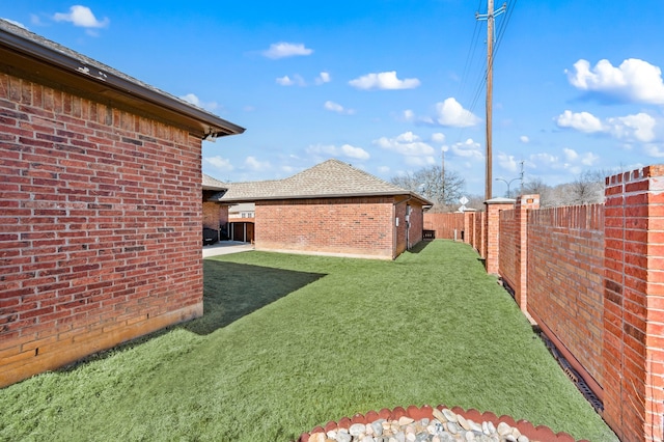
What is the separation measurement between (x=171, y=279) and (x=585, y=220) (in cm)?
539

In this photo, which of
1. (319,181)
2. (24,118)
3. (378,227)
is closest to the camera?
(24,118)

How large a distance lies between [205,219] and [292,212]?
6.09m

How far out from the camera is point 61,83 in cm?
341

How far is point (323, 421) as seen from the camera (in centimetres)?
255

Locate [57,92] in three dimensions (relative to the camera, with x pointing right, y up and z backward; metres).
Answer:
(-3.07, 1.43, -3.39)

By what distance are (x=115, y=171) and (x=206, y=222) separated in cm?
1400

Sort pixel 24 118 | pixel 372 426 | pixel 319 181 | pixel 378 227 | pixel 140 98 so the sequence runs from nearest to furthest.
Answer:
pixel 372 426 → pixel 24 118 → pixel 140 98 → pixel 378 227 → pixel 319 181

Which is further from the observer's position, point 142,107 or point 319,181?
point 319,181

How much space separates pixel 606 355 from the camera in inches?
96.2

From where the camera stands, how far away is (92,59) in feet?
15.0

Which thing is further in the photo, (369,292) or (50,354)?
(369,292)

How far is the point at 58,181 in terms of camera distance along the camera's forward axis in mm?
3389

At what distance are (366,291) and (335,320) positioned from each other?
2146 mm

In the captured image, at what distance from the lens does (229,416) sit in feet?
8.69

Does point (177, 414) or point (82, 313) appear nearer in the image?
point (177, 414)

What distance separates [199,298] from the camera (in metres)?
5.16

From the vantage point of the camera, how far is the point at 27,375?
3.12 m

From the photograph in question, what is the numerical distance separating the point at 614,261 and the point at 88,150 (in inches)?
214

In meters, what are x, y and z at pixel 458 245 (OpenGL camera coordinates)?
(7.49, -1.45, -18.00)

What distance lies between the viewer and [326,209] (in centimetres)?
1327

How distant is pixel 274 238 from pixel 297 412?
40.0 feet

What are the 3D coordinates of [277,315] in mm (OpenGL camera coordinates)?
(-944, -1645, -5254)
